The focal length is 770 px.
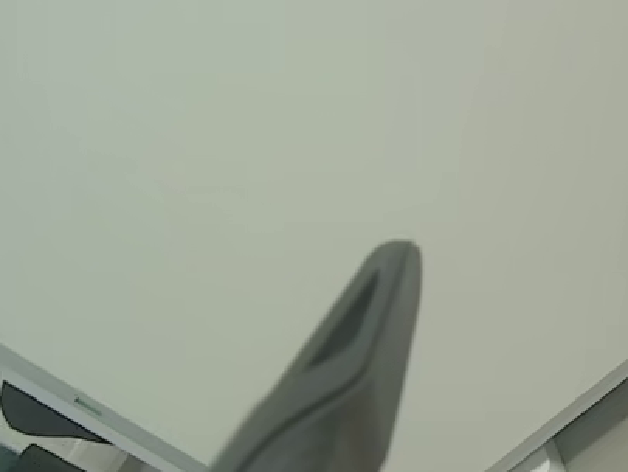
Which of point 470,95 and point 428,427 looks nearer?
point 470,95

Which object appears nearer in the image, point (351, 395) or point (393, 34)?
point (351, 395)

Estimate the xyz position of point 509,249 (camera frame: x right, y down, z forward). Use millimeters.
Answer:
(199, 14, 797)

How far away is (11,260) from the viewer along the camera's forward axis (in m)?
0.943

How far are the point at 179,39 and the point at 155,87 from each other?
0.183 feet

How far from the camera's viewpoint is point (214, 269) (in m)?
0.891

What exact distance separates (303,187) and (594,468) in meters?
0.491

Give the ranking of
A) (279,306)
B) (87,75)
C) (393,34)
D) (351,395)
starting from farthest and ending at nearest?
(279,306), (87,75), (393,34), (351,395)

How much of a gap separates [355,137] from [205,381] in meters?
0.370

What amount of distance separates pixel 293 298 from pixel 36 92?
31.3 centimetres

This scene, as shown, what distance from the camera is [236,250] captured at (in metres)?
0.872

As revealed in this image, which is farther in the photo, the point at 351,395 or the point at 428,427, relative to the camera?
the point at 428,427

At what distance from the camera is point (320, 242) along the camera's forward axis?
845mm

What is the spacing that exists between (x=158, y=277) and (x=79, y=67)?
0.761 ft

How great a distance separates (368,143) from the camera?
2.540ft

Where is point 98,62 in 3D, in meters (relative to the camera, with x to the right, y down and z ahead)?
(-0.190, -0.161, 0.800)

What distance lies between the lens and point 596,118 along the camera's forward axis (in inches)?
27.68

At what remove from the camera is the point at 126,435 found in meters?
1.022

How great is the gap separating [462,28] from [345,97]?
0.132m

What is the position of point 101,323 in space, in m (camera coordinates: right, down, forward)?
(-0.224, 0.097, 0.962)

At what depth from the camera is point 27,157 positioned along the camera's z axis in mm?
870

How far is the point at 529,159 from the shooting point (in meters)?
0.740

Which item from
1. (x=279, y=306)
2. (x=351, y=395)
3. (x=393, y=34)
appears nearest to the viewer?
(x=351, y=395)
